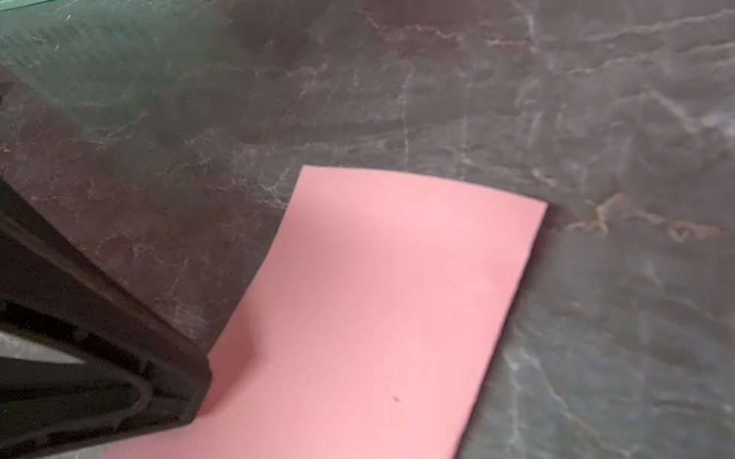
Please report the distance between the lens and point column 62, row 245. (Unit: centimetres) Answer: Point column 62, row 245 sits about 10 centimetres away.
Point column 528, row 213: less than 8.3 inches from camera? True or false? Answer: True
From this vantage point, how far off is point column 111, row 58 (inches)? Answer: Its depth is about 10 inches.
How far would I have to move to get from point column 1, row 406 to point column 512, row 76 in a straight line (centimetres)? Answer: They're about 15 centimetres apart.
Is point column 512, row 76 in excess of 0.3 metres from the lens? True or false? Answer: False
